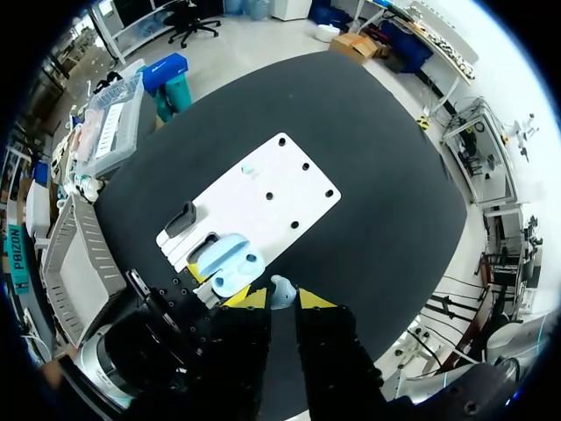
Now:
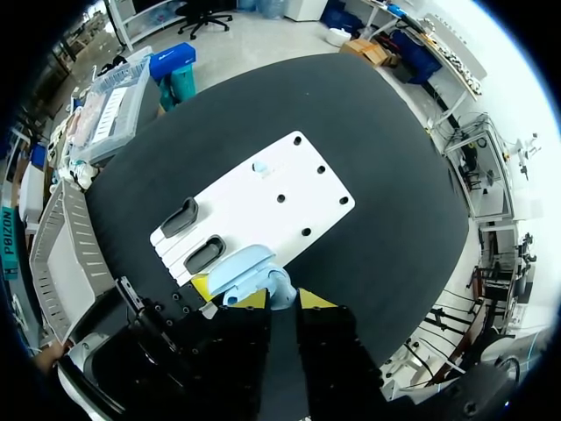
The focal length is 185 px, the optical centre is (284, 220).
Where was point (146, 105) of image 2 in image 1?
[144, 118]
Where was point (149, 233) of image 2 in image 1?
[155, 235]
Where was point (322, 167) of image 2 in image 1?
[306, 165]
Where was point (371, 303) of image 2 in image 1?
[365, 291]
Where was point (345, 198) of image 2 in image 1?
[330, 191]
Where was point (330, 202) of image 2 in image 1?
[315, 196]
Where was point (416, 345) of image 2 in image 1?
[427, 335]
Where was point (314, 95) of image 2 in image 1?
[297, 96]
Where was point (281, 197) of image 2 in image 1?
[270, 195]
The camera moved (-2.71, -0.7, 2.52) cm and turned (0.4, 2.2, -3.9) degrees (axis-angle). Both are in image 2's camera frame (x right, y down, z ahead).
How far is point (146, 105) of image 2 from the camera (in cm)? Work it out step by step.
Match in image 1: (144, 118)
Lens distortion: too large to triangulate
Depth ~ 40.1 cm
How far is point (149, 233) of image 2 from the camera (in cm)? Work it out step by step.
Match in image 1: (155, 235)
Lens distortion: too large to triangulate
Depth ~ 23.7 cm
